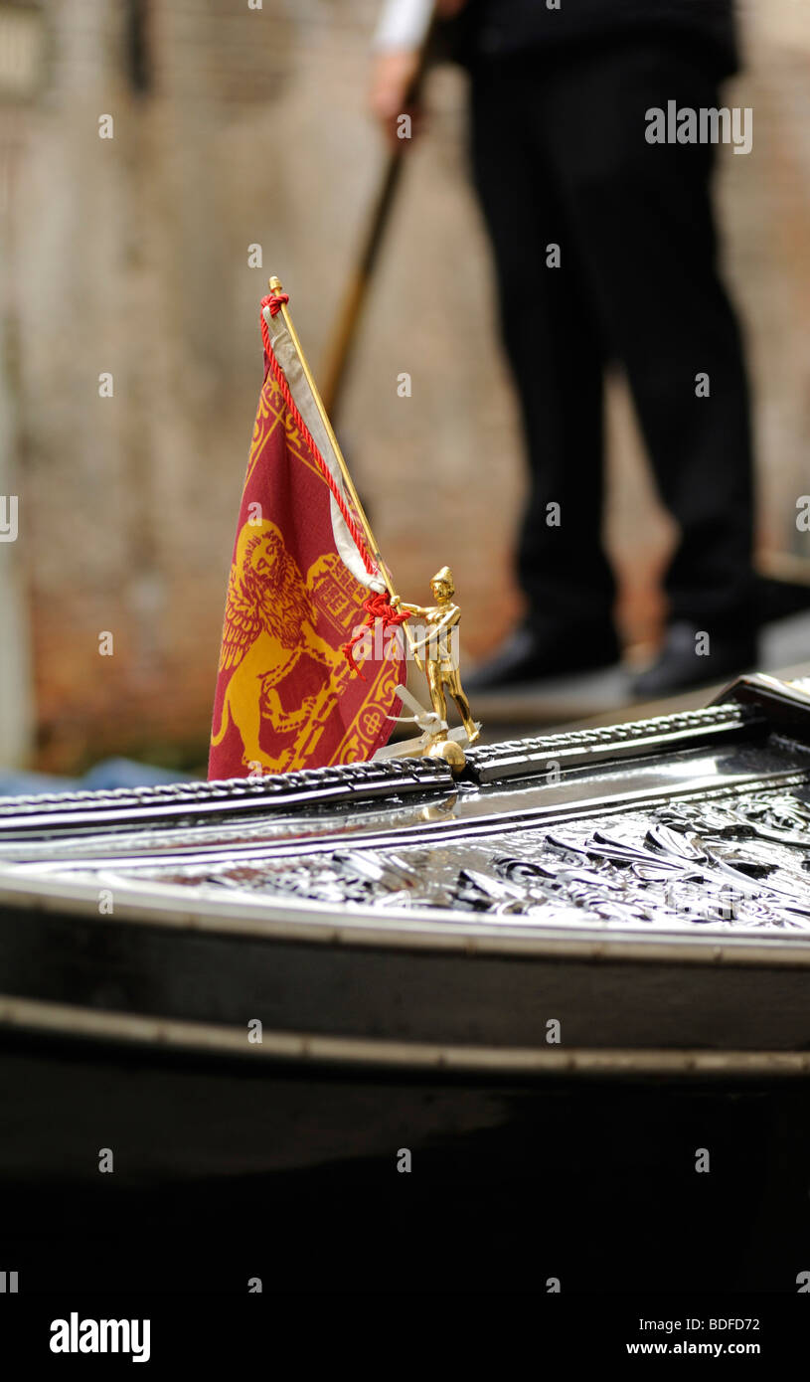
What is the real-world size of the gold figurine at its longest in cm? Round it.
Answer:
13cm
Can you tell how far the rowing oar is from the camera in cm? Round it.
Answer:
348cm
